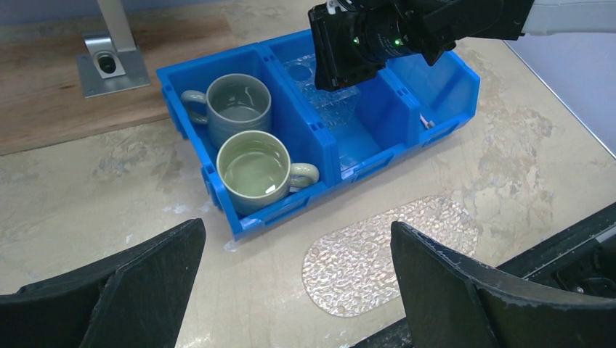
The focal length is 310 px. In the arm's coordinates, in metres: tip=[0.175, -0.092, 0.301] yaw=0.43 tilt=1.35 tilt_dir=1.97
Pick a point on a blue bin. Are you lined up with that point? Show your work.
Blue bin: pixel (351, 141)
Where the gripper would land if it went straight down: (271, 304)
Error right in the picture ≈ 0.122 m
Error up in the picture ≈ 0.266 m
Picture right, in the arm's axes = (cos(yaw), sin(yaw)) = (cos(0.43), sin(0.43)) = (0.909, 0.417)
Picture up, in the arm's axes = (-sin(yaw), cos(yaw)) = (-0.417, 0.909)
Move = error right · picture right + error up · picture up = 0.122 · (0.909, 0.417) + 0.266 · (-0.417, 0.909) = (0.000, 0.293) m
New position = tip + move = (0.175, -0.092) + (0.000, 0.293) = (0.175, 0.201) m
Distance to move = √(0.000² + 0.293²) = 0.293 m
Lined up (within 0.02 m)? 0.293 ≥ 0.02, so no
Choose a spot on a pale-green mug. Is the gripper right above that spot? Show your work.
Pale-green mug: pixel (259, 174)
Where the gripper would land if it went straight down: (271, 304)
Error right in the picture ≈ -0.029 m
Error up in the picture ≈ 0.160 m
Picture right, in the arm's axes = (cos(yaw), sin(yaw)) = (cos(0.43), sin(0.43)) = (0.909, 0.417)
Picture up, in the arm's axes = (-sin(yaw), cos(yaw)) = (-0.417, 0.909)
Move = error right · picture right + error up · picture up = -0.029 · (0.909, 0.417) + 0.160 · (-0.417, 0.909) = (-0.093, 0.133) m
New position = tip + move = (0.175, -0.092) + (-0.093, 0.133) = (0.082, 0.041) m
Distance to move = √((-0.093)² + 0.133²) = 0.162 m
Lined up (within 0.02 m)? 0.162 ≥ 0.02, so no
